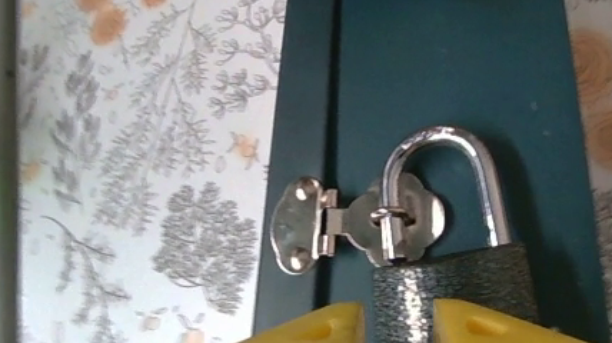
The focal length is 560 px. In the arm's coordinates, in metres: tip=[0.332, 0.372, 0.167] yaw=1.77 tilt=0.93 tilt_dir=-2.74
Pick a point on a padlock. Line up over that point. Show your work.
Padlock: at (408, 320)
Going straight down, the gripper lands at: (417, 333)
Offset right in the picture ≈ -0.003 m
Offset up in the picture ≈ 0.003 m
Picture right, in the arm's axes = (cos(yaw), sin(yaw)) = (cos(1.77), sin(1.77)) = (-0.198, 0.980)
Picture up, in the arm's axes = (-sin(yaw), cos(yaw)) = (-0.980, -0.198)
Move = offset right · picture right + offset up · picture up = -0.003 · (-0.198, 0.980) + 0.003 · (-0.980, -0.198) = (-0.002, -0.004) m
Goal = tip + move = (0.332, 0.372) + (-0.002, -0.004) = (0.330, 0.368) m
Distance to move = √((-0.002)² + (-0.004)²) = 0.004 m
Lined up before moving (within 0.02 m)? 0.004 < 0.02, so yes
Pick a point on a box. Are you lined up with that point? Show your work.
Box: at (502, 57)
Going straight down, the gripper lands at: (417, 333)
Offset right in the picture ≈ 0.021 m
Offset up in the picture ≈ 0.061 m
Picture right, in the arm's axes = (cos(yaw), sin(yaw)) = (cos(1.77), sin(1.77)) = (-0.198, 0.980)
Picture up, in the arm's axes = (-sin(yaw), cos(yaw)) = (-0.980, -0.198)
Move = offset right · picture right + offset up · picture up = 0.021 · (-0.198, 0.980) + 0.061 · (-0.980, -0.198) = (-0.064, 0.009) m
Goal = tip + move = (0.332, 0.372) + (-0.064, 0.009) = (0.268, 0.381) m
Distance to move = √((-0.064)² + 0.009²) = 0.065 m
Lined up (within 0.02 m)? 0.065 ≥ 0.02, so no
